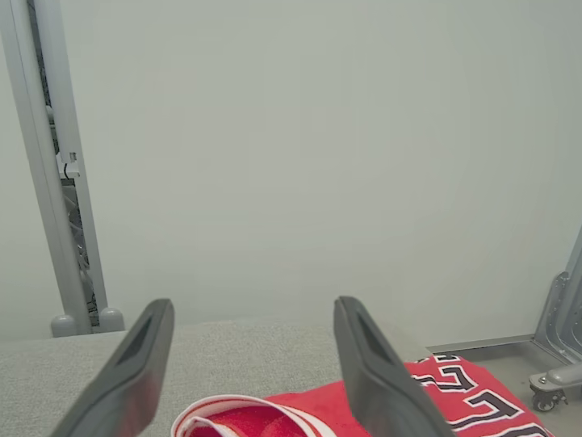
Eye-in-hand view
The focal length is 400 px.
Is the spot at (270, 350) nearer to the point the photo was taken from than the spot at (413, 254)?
Yes

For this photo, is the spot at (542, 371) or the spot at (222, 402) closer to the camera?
The spot at (222, 402)

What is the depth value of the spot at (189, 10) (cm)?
57.4 cm

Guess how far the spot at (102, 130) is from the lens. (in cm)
57.8 cm

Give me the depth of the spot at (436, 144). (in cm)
72.7 cm

